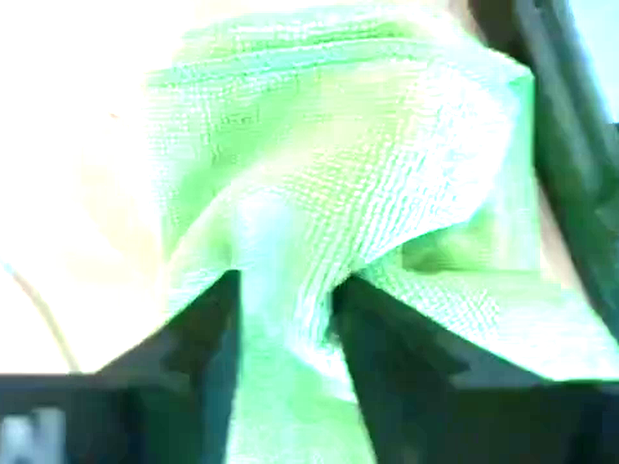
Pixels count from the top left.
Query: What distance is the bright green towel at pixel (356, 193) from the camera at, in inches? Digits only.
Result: 3.8
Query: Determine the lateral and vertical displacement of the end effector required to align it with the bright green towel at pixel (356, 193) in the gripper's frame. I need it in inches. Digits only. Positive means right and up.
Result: [0.5, 1.2]
